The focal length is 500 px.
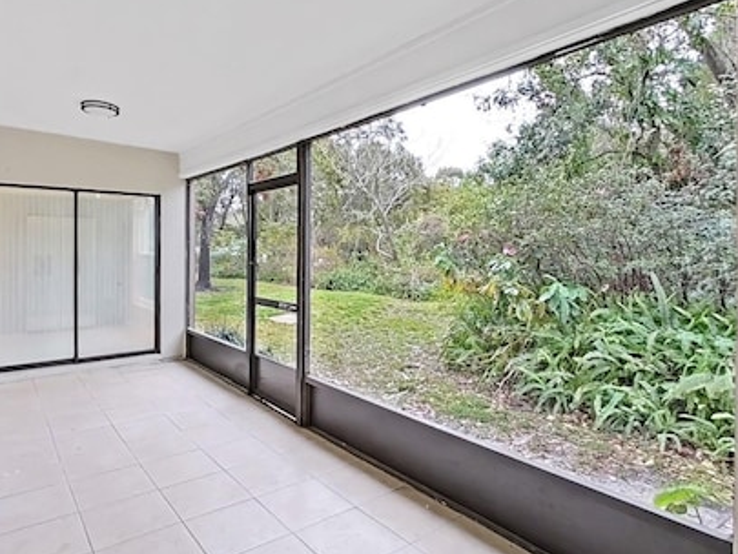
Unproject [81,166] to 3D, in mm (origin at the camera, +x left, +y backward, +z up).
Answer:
(2983, -4930, 1146)

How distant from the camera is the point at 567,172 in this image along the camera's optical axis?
235cm

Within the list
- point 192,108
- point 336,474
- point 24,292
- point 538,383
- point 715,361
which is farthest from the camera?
point 24,292

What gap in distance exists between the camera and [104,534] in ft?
7.82

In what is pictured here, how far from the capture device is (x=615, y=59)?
2.12 metres

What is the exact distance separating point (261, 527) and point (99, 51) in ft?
8.89

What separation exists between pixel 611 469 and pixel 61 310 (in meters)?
5.06

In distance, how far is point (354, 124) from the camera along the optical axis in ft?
10.9

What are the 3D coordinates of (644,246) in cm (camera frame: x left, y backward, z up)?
(-111, -215, 13)

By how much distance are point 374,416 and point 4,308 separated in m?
3.92

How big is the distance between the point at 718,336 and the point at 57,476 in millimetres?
3365

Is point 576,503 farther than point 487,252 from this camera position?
No

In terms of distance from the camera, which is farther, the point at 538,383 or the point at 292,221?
the point at 292,221

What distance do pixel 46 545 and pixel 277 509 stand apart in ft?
3.46

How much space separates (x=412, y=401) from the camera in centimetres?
314

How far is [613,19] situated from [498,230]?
1079mm

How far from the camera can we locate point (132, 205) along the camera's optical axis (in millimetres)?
5402

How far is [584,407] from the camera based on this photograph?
7.99 feet

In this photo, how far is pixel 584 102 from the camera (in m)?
2.26

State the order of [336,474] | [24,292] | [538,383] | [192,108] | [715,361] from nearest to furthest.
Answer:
1. [715,361]
2. [538,383]
3. [336,474]
4. [192,108]
5. [24,292]

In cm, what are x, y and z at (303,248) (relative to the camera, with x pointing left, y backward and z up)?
(51, -381, 23)

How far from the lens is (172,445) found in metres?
3.40
